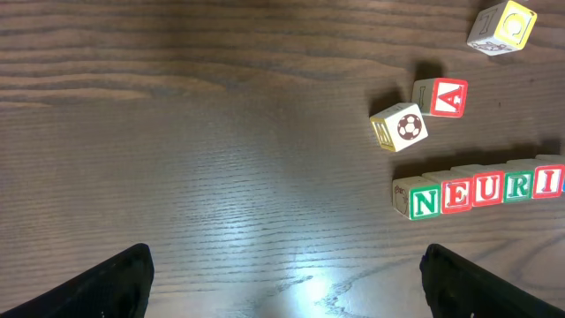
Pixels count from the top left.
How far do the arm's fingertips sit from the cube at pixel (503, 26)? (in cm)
About 26.1 cm straight-line.
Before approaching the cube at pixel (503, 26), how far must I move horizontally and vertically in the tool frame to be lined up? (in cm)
Move the gripper 17.6 cm to the right and 6.8 cm up.
